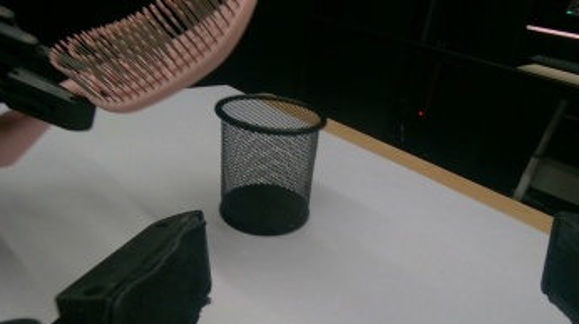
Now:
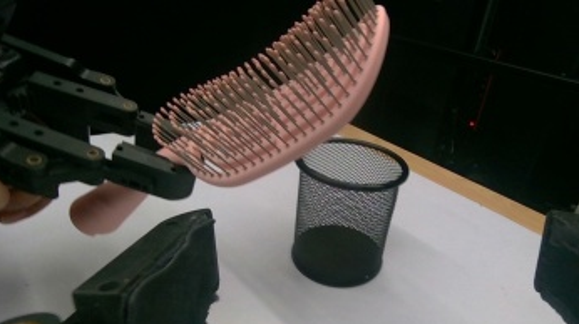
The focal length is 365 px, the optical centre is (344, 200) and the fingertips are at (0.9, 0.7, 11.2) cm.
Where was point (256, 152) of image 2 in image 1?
[149, 82]
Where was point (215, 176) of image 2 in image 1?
[111, 102]
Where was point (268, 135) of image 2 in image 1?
[160, 68]
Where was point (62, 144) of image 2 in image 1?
out of view
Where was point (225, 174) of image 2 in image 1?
[120, 100]
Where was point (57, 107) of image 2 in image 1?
out of view
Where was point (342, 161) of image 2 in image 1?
[264, 112]
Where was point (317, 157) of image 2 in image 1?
[239, 110]
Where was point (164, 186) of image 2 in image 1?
[64, 114]
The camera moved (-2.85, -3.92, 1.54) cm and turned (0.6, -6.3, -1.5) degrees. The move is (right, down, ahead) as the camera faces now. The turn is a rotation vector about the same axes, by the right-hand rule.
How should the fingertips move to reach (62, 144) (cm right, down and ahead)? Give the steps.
Match in image 1: out of view, so can't triangulate
Depth by eye: about 16.8 cm
Right of the camera = (x - centre x) * depth / focal length = (62 - 344) * 16.8 / 365 = -13.0 cm
Down from the camera = (y - centre y) * depth / focal length = (144 - 200) * 16.8 / 365 = -2.6 cm
From the fingertips = (right, down, depth) - fingertips = (-13.0, -2.6, 16.8) - (0.9, 0.7, 11.2) = (-13.9, -3.3, 5.6) cm
Is that point where the fingertips would close? no
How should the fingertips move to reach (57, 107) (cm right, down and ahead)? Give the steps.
Match in image 1: out of view, so can't triangulate
Depth by eye: about 19.4 cm
Right of the camera: about -15.4 cm
Down from the camera: about -5.0 cm
From the fingertips = (right, down, depth) - fingertips = (-15.4, -5.0, 19.4) - (0.9, 0.7, 11.2) = (-16.3, -5.7, 8.2) cm
Is that point where the fingertips would close? no
